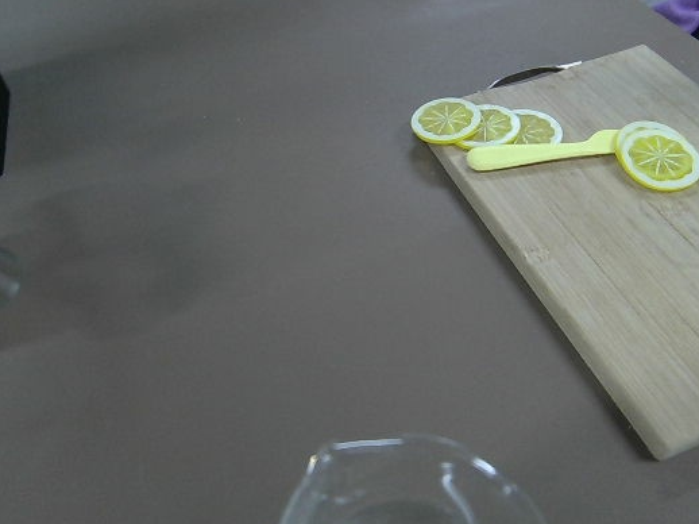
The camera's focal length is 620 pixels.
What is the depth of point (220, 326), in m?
0.42
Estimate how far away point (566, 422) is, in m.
0.36
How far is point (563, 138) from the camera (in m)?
0.50
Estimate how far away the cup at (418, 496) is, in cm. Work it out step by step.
Real span ≈ 12.8 cm
Edges: (292, 496), (528, 496)
Apparent span = 528 − 292 = 236 px
Distance = focal length × real span ÷ apparent span = 620 × 12.8 ÷ 236 = 33.6 cm
